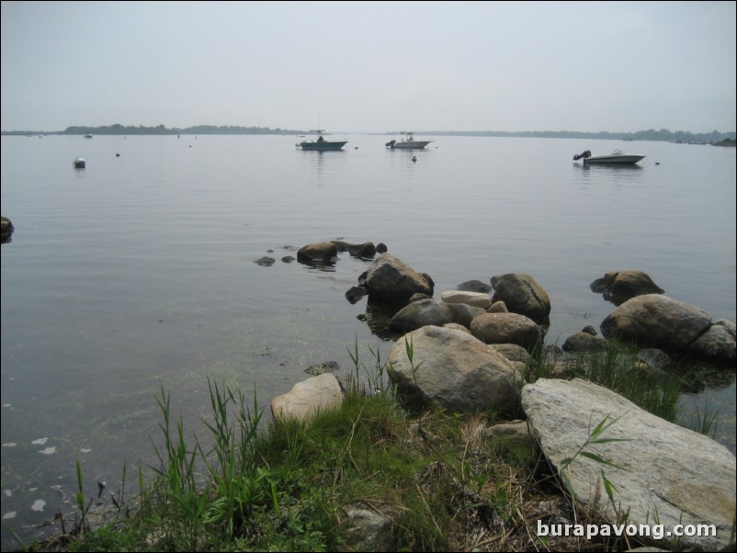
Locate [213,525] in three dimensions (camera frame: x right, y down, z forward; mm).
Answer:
(-1064, 1715, 3527)

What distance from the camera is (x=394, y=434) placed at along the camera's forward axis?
501 cm

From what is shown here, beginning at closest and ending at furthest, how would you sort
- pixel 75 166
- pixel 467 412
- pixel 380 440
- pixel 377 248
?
1. pixel 380 440
2. pixel 467 412
3. pixel 377 248
4. pixel 75 166

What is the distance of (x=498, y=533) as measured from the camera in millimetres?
3502

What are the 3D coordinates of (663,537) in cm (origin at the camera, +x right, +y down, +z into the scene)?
(189, 168, 329)

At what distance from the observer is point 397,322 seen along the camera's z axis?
1096 cm

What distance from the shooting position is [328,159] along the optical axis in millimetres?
78250

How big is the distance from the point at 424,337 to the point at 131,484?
13.0ft

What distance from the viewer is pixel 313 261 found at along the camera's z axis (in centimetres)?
1680

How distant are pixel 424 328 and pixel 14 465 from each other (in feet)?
17.3

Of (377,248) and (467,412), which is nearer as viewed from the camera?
(467,412)

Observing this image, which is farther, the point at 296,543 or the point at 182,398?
the point at 182,398

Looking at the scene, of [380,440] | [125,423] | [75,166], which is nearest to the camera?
[380,440]

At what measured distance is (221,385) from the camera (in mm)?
7918

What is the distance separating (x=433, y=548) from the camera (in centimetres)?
326

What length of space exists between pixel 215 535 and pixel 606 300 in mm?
12252

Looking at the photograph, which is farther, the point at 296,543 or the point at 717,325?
the point at 717,325

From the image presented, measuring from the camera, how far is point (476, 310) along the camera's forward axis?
35.1 feet

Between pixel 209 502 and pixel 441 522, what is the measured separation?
173 centimetres

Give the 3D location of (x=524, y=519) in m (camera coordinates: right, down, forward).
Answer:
(1.08, 1.69, 3.57)

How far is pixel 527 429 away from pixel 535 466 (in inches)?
26.6

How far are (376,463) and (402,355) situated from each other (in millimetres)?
2705

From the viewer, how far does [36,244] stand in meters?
18.1
